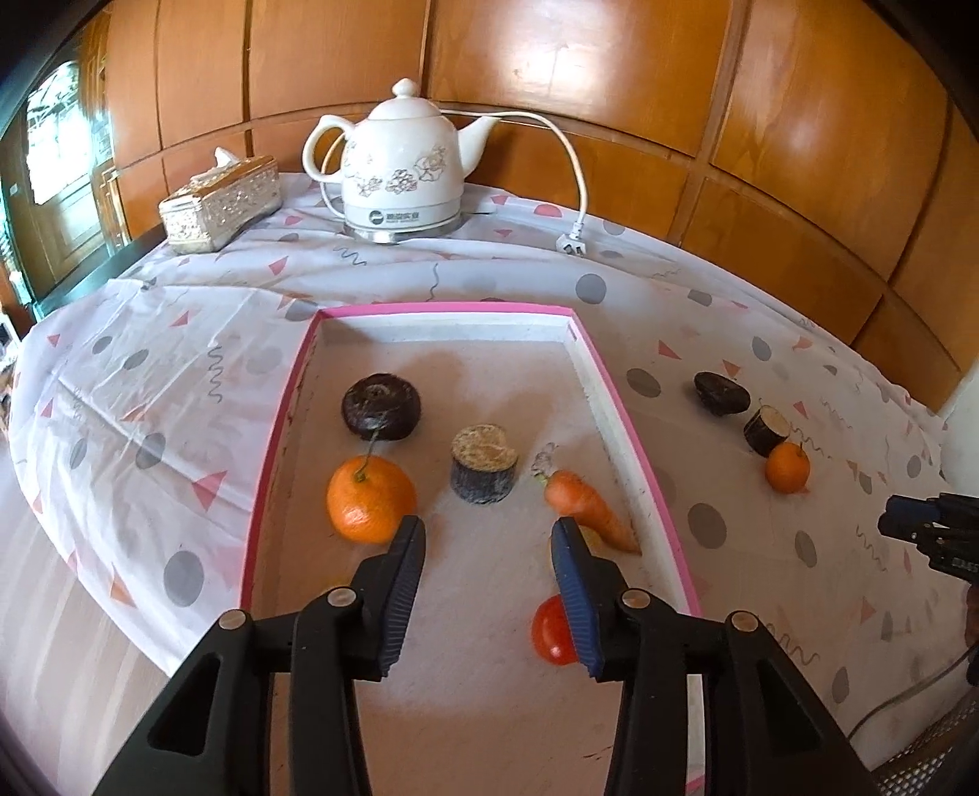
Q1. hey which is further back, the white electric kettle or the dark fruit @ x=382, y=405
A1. white electric kettle

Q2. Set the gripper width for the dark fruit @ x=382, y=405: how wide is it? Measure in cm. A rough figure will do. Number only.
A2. 4

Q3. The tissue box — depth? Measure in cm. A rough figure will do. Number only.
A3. 33

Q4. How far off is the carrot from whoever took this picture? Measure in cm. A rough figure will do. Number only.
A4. 18

